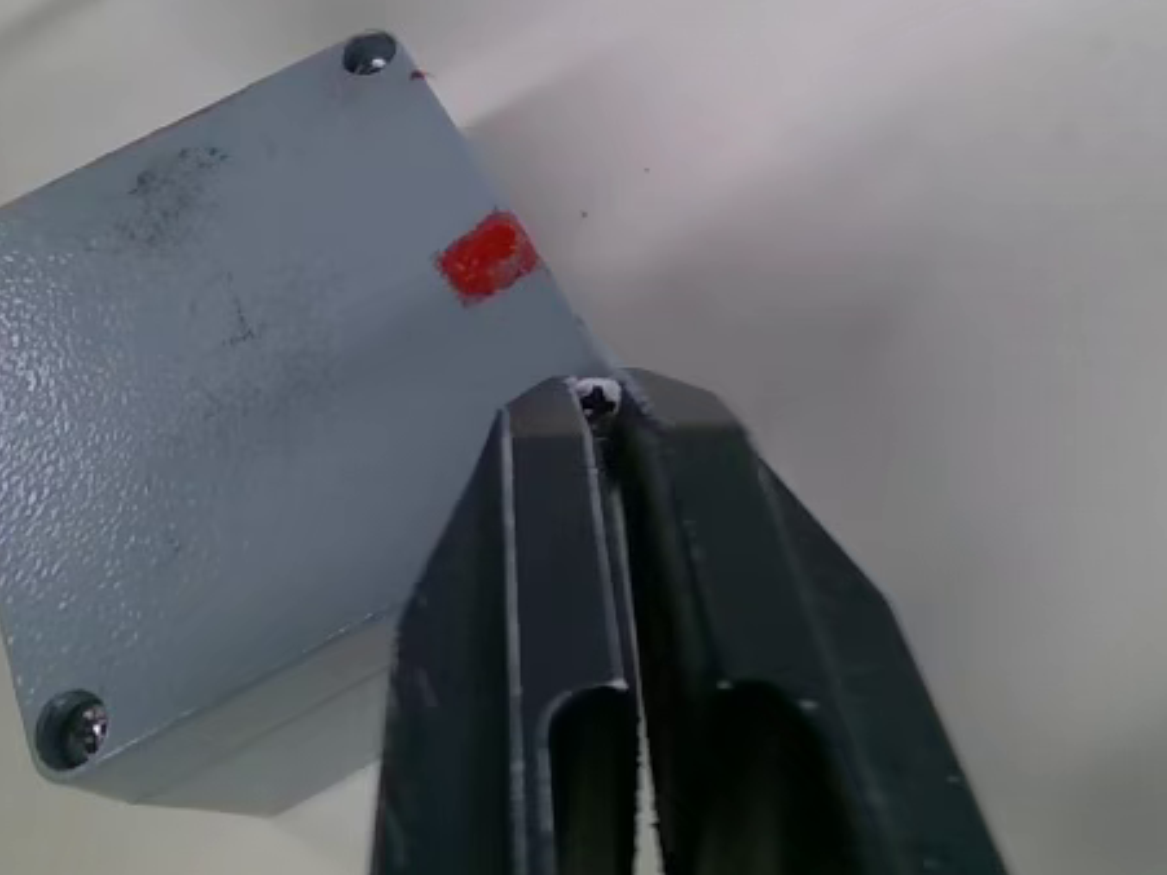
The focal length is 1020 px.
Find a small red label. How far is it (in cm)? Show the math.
Pixel: (495, 252)
Opposite edges: (451, 282), (524, 233)
Apparent span = sqrt((524 - 451)^2 + (282 - 233)^2) = 88 px
Actual span: about 1.1 cm
Distance from the camera = focal length * actual span / apparent span = 1020 * 1.1 / 88 = 12.8 cm
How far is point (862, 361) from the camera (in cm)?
16.9
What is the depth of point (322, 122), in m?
0.136
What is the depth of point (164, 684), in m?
0.102
